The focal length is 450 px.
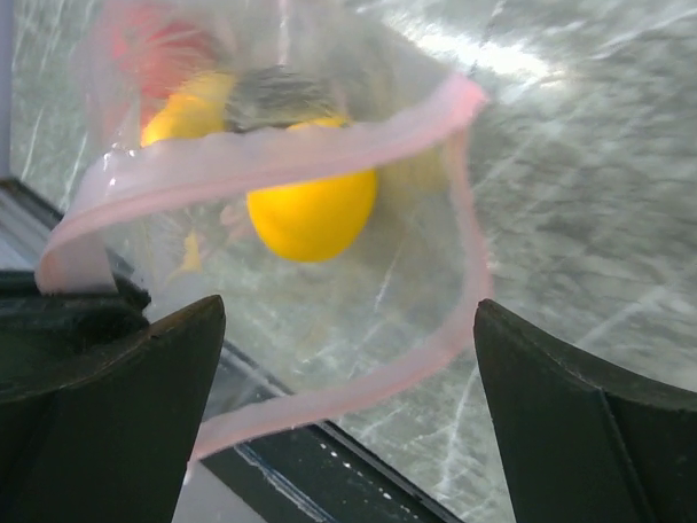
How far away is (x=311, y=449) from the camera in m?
0.38

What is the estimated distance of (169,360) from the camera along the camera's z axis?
0.11 m

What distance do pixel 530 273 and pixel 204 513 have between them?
0.42 meters

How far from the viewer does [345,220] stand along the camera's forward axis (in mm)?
231

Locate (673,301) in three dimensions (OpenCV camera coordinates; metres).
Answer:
(0.167, 0.020, 0.225)

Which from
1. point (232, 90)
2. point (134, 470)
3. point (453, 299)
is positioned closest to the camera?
point (134, 470)

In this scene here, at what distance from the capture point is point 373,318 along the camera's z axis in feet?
1.06

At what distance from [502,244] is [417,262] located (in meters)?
0.06

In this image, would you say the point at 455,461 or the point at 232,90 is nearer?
the point at 455,461

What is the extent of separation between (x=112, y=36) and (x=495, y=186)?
0.37 metres

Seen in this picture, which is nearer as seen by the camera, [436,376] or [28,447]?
[28,447]

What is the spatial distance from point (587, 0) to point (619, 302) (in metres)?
0.16

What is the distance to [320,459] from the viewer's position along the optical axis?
1.239 feet

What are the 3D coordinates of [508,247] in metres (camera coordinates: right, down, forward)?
(0.095, -0.008, 0.264)

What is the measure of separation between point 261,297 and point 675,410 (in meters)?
0.34

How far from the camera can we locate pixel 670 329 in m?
0.23

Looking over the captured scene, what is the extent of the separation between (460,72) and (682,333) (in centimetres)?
18.5

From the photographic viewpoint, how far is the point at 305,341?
1.188 feet

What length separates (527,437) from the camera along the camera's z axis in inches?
3.93

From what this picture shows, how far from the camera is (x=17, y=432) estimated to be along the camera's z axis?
6.5 cm

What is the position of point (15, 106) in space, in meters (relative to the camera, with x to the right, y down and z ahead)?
(-0.384, -0.179, 0.522)

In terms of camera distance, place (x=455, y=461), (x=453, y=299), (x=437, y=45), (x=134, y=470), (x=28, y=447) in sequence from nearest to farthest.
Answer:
1. (x=28, y=447)
2. (x=134, y=470)
3. (x=437, y=45)
4. (x=453, y=299)
5. (x=455, y=461)

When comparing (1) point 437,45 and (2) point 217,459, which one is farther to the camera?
(2) point 217,459
